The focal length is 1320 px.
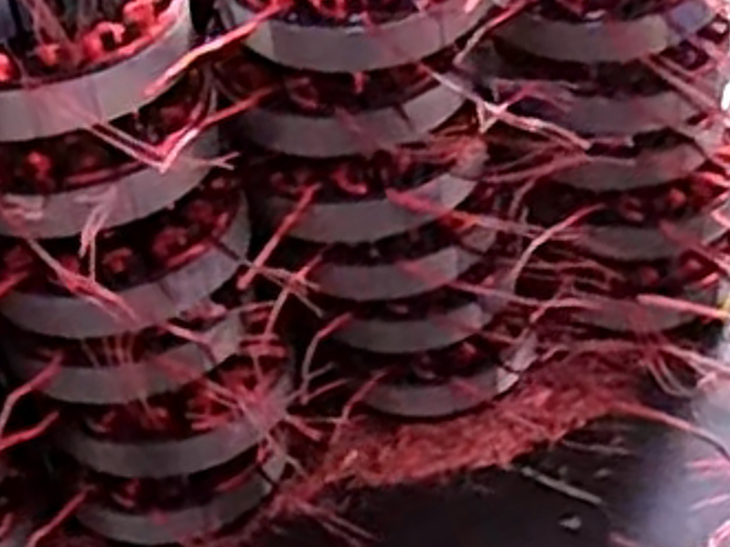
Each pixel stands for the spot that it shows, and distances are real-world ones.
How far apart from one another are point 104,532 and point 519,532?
0.15 meters

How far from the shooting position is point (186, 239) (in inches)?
15.76

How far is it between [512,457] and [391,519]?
0.05 metres

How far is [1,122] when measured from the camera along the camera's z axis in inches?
14.67

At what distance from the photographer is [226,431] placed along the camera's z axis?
440mm

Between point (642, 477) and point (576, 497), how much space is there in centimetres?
2.5

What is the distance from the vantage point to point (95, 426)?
1.423 feet

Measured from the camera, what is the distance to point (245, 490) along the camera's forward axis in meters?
0.46

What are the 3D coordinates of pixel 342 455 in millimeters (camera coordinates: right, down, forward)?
(-8, 68, 495)

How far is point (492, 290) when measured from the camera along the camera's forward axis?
461mm

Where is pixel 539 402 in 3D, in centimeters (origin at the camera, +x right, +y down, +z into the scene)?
(6.7, 5.0, 51.1)

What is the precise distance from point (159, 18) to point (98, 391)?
12.1 cm

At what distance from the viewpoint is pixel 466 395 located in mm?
492

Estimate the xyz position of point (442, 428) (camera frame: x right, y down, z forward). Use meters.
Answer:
(0.029, 0.059, 0.504)

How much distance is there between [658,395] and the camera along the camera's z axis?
0.50 meters

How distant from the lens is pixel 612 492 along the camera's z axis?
47.0cm

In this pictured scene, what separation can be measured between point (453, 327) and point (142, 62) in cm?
15.8

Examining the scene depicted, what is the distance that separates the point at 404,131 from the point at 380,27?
0.03 metres
